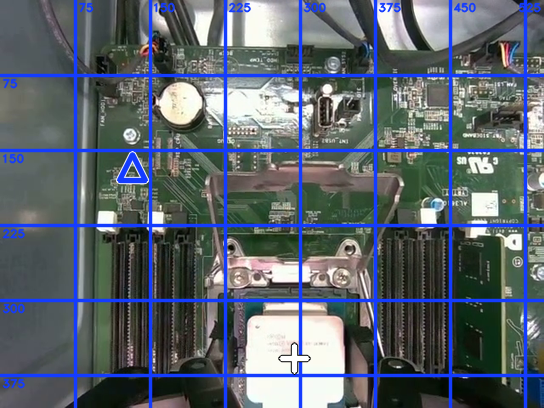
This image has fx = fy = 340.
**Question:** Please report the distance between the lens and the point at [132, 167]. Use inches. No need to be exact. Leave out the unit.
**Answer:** 6

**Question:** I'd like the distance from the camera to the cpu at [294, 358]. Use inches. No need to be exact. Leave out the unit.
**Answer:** 6

